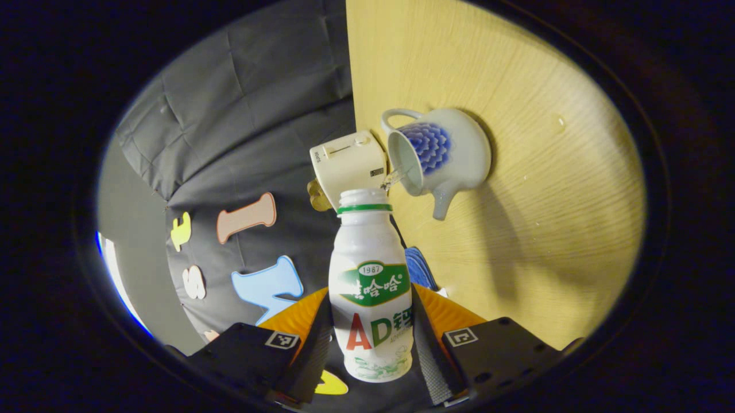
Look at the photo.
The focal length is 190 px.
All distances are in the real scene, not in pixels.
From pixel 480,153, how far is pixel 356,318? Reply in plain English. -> A straight line from pixel 480,153 to pixel 356,318 would be 13.9 cm long.
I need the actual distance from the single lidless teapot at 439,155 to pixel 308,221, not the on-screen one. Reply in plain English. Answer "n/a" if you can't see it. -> A straight line from the single lidless teapot at 439,155 to pixel 308,221 would be 55.4 cm long.
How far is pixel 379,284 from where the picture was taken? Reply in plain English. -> The estimated depth of pixel 379,284 from the camera is 9.4 cm.
